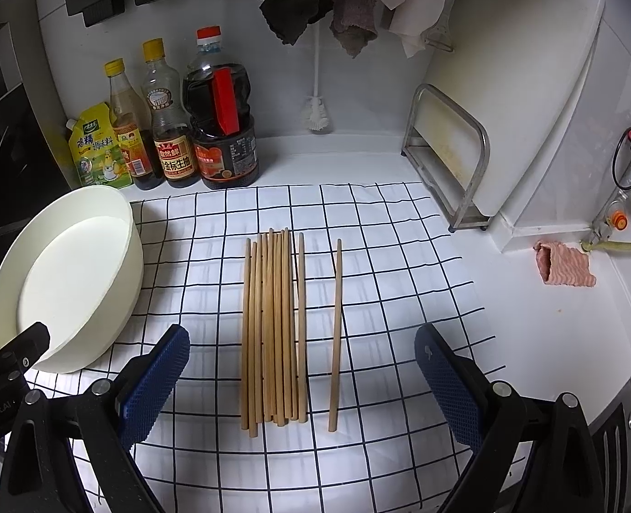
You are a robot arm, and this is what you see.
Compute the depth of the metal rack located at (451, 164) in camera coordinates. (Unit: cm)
38.2 cm
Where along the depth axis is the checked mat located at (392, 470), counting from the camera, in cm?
20.6 cm
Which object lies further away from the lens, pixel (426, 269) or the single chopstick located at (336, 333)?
pixel (426, 269)
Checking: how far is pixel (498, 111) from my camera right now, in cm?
26.6 cm
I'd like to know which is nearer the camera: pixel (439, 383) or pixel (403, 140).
pixel (439, 383)
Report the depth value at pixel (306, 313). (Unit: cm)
31.2 cm
